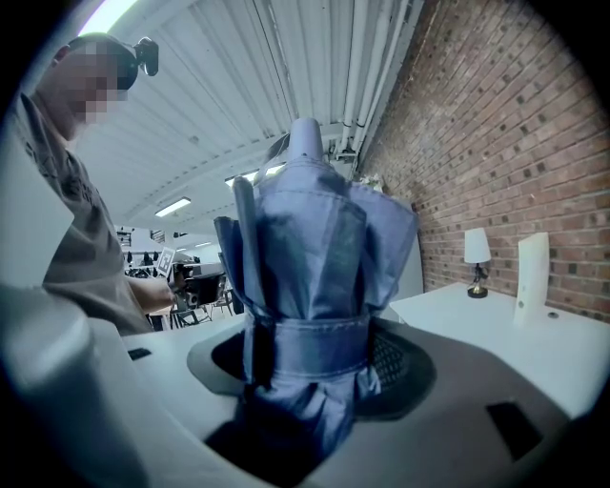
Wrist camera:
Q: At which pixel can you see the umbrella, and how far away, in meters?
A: (315,247), 0.073 metres
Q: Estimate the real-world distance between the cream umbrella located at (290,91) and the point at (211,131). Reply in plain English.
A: I don't see any cream umbrella in this image.
